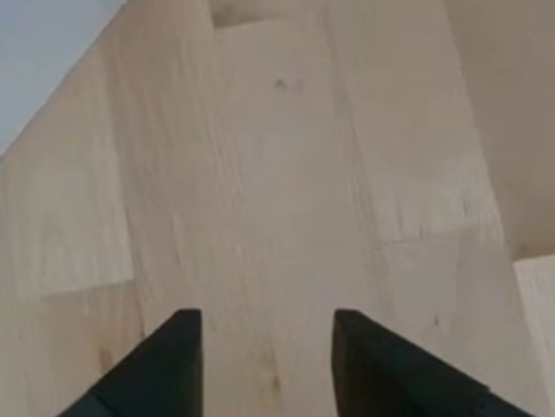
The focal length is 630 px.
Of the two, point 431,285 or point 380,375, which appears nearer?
point 380,375

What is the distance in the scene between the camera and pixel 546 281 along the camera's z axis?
0.246 m

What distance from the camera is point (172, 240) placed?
245 millimetres

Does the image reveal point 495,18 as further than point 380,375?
Yes

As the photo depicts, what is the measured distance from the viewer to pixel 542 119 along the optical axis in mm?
260

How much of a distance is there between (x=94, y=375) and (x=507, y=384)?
15.3 cm

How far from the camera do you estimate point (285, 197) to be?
0.820 ft

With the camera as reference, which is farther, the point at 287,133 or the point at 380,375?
the point at 287,133

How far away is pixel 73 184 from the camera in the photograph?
0.248m

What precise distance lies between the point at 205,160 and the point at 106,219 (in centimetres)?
4.6

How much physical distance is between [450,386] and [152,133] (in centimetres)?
19.8

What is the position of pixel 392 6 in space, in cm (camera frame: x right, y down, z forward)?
(4.7, -8.3, 26.9)

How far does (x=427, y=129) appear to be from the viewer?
0.846ft

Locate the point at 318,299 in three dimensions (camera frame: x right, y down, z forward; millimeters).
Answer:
(15, 34, 241)

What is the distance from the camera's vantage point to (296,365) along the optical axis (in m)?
0.236

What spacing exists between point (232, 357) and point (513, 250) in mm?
114

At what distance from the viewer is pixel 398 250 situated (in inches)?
9.71

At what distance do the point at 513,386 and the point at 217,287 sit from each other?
4.50 inches

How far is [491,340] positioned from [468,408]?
0.181 m

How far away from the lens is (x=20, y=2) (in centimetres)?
19.6

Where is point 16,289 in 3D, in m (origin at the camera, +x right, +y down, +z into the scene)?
(-0.102, 0.032, 0.238)
